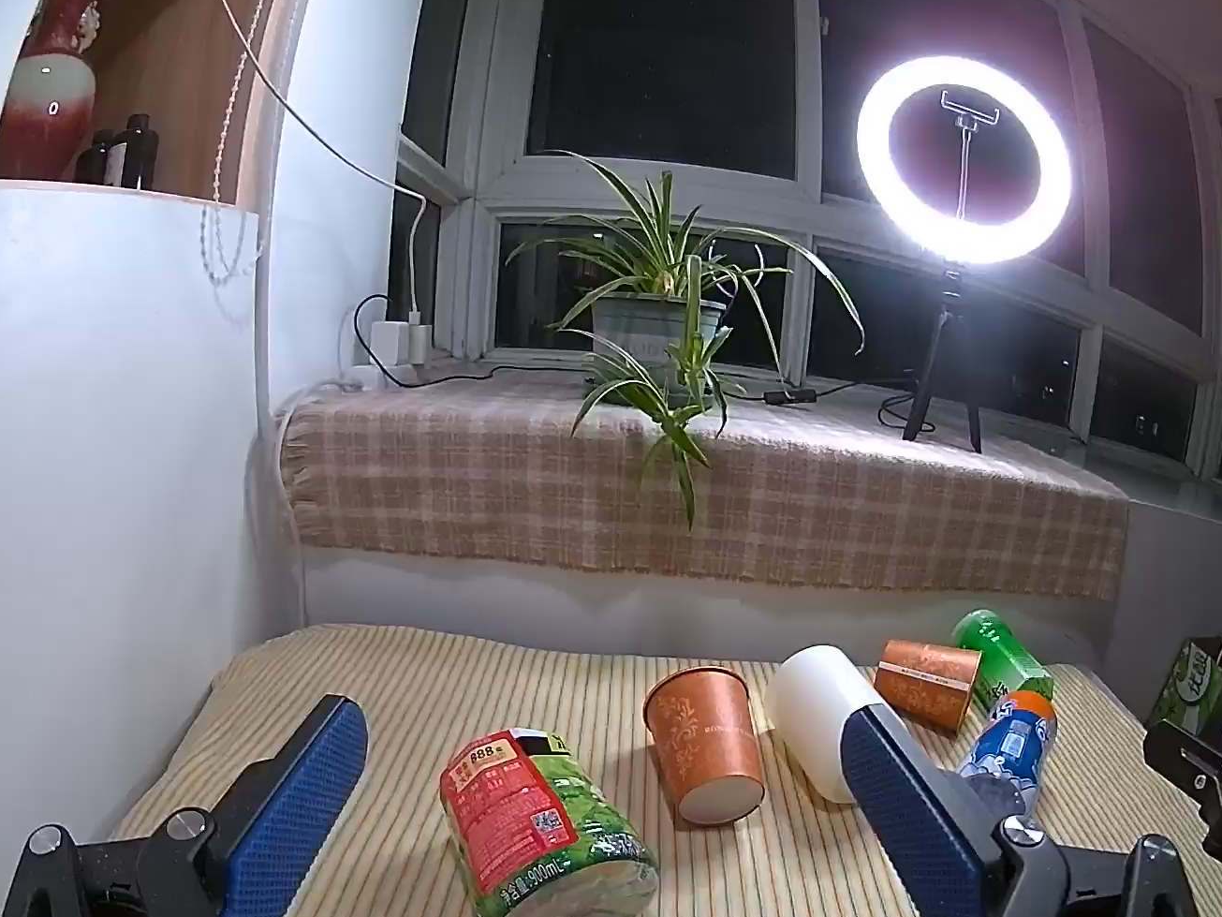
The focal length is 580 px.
Which way should a wrist camera swing, right or left, to re-center its view from the orange cup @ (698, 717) to the green bottle @ (1005, 670)? Answer: Right.
After a 90-degree counterclockwise rotation of the image, is the green bottle @ (1005, 670) positioned above or below the orange cup? Answer: Above.
